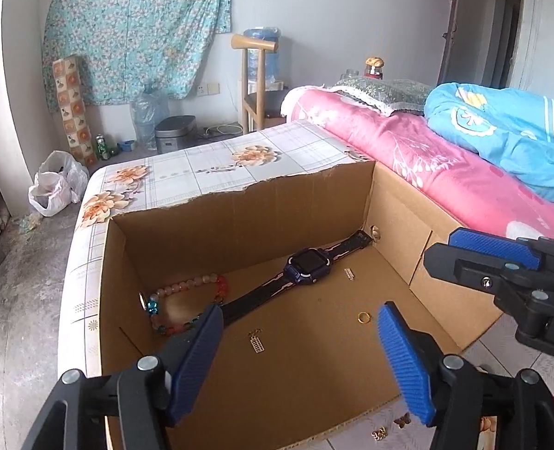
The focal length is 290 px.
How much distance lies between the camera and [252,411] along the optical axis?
0.203 meters

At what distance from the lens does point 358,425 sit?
0.624 feet

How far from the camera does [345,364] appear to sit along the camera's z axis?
23.7 centimetres

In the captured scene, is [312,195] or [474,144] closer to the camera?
[312,195]

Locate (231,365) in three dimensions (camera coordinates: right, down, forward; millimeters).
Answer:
(-44, 129, 238)

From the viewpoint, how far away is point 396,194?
295mm

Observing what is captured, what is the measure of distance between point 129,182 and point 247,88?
99.8 cm

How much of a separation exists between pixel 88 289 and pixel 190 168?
0.329 metres

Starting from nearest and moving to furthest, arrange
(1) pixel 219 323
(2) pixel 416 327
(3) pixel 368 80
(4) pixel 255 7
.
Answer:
(1) pixel 219 323, (2) pixel 416 327, (3) pixel 368 80, (4) pixel 255 7

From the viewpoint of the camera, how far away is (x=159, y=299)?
0.296 m

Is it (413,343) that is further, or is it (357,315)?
(357,315)

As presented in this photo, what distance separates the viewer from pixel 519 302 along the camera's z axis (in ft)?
0.239

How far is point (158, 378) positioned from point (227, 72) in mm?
2174

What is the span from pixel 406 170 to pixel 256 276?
15.02 inches

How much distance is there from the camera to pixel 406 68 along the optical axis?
2301mm

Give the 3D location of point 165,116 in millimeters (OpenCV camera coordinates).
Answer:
(-780, -747, 1753)

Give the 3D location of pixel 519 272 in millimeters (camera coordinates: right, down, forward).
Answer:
(98, 18, 83)

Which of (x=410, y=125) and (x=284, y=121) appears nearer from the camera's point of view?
(x=410, y=125)

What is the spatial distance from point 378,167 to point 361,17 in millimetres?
2348

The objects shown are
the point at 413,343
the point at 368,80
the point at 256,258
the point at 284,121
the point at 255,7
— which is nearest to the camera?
the point at 413,343

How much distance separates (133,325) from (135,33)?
79.04 inches

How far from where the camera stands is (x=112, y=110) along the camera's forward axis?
65.65 inches

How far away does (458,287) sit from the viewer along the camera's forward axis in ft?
0.760
